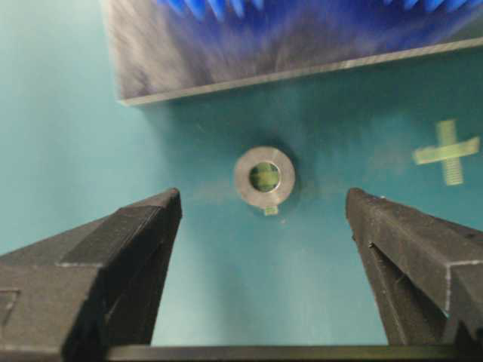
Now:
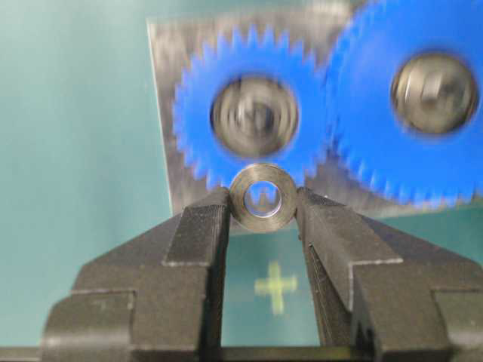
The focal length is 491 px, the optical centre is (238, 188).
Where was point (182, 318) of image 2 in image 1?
on the gripper
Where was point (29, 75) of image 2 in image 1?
out of view
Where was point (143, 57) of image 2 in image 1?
out of view
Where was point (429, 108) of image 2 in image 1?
out of view
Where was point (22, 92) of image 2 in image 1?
out of view
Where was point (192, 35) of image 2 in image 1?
out of view
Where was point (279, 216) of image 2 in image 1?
moved
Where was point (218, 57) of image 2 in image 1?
out of view
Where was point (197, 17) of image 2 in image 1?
out of view
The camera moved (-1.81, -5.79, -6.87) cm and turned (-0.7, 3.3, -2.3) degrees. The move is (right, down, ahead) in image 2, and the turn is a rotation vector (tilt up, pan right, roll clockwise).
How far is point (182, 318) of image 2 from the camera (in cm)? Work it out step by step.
Match in image 1: it moves with the camera, so can't triangulate
Depth ~ 7.5 cm
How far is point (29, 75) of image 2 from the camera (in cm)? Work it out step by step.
Match in image 1: out of view, so can't triangulate
Depth ~ 25.1 cm
